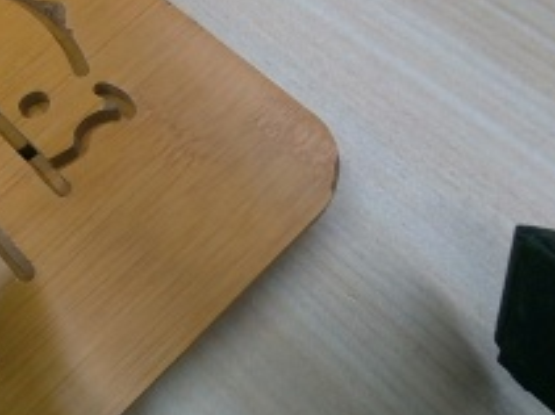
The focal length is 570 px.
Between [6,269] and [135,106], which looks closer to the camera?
[6,269]

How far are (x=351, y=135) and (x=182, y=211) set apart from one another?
4.1cm

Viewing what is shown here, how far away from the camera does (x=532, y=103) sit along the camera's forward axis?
0.431 feet

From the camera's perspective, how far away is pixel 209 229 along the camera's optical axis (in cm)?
10.6

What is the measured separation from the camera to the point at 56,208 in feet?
0.304

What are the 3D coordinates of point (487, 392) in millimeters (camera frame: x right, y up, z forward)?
(37, -33, 109)

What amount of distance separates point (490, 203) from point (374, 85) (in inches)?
1.35

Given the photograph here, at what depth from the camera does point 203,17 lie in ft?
0.435

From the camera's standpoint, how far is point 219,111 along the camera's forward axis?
115 millimetres

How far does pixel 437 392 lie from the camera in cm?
10.8

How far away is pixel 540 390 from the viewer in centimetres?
8.6

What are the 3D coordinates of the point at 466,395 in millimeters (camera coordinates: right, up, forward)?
(33, -34, 109)

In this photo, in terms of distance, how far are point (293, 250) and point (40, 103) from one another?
5.9 centimetres

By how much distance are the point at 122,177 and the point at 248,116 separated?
0.028m

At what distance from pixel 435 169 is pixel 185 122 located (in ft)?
0.171

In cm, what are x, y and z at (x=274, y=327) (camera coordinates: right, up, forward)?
(-0.1, -2.3, 10.9)

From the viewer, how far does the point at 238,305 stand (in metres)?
0.110

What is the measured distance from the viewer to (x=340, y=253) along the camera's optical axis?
0.379 ft

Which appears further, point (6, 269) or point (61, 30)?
point (61, 30)

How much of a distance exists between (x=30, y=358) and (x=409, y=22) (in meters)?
0.108

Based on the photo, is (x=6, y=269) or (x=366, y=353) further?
(x=366, y=353)
